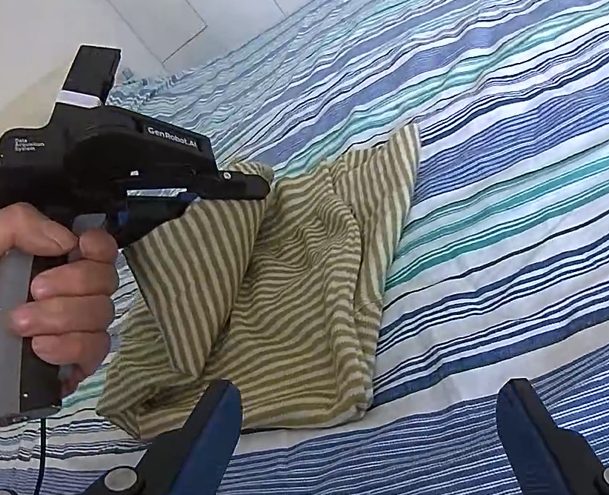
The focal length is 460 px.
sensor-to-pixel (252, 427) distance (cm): 23.6
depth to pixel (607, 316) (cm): 15.1
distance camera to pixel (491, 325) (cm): 18.7
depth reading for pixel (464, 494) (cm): 14.3
